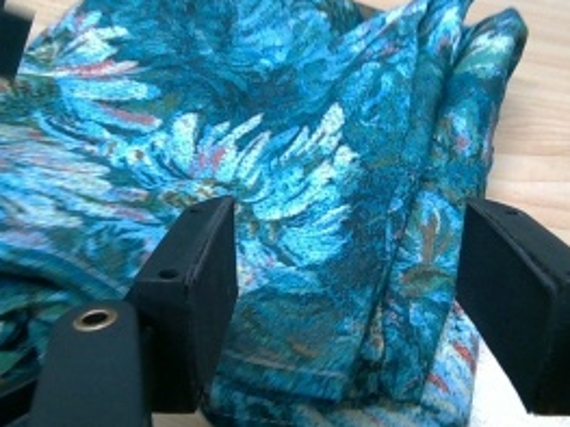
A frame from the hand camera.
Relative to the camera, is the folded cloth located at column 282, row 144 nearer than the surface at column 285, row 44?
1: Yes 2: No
1: Yes

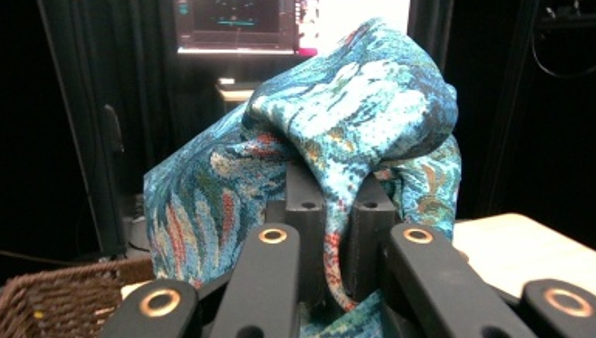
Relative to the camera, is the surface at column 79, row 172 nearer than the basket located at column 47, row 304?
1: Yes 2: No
2: No

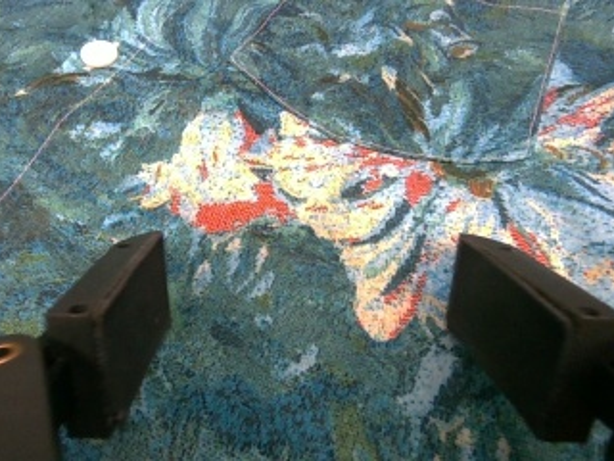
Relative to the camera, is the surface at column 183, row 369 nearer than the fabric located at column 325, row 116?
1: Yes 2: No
1: Yes

